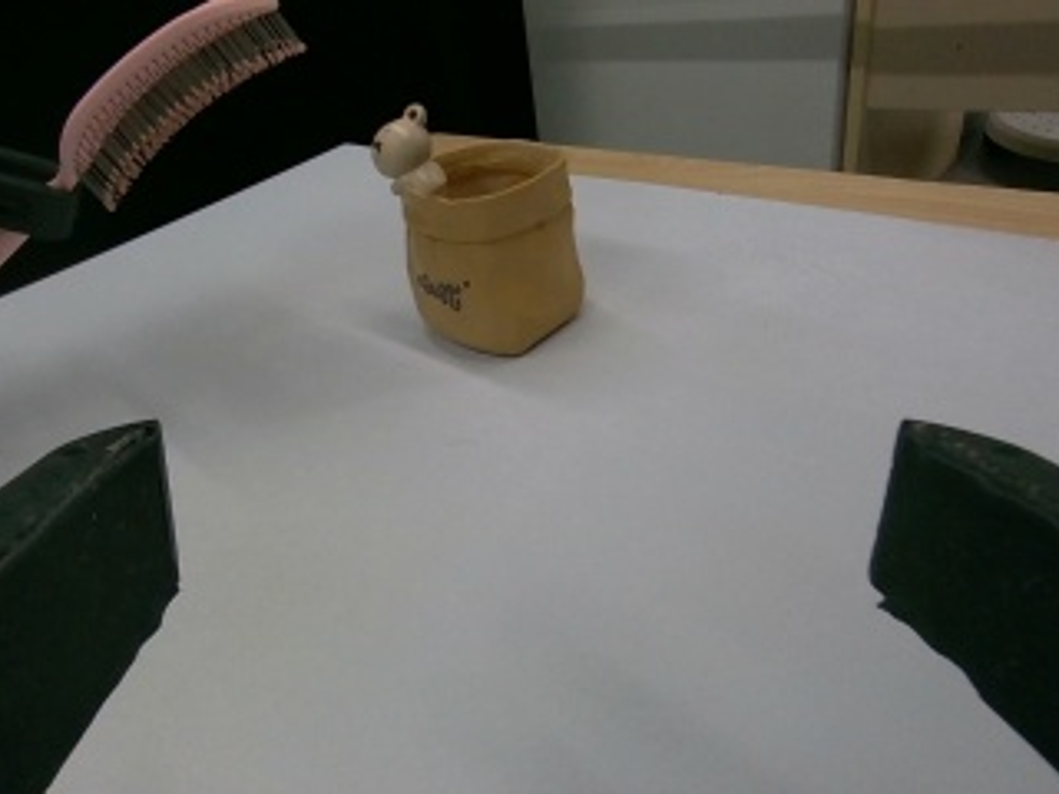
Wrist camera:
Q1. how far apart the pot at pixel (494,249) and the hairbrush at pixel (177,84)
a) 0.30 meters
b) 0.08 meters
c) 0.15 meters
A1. c) 0.15 meters

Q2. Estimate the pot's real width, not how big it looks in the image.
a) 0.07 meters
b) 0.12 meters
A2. a) 0.07 meters

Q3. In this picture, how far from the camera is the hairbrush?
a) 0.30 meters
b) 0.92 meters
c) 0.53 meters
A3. a) 0.30 meters

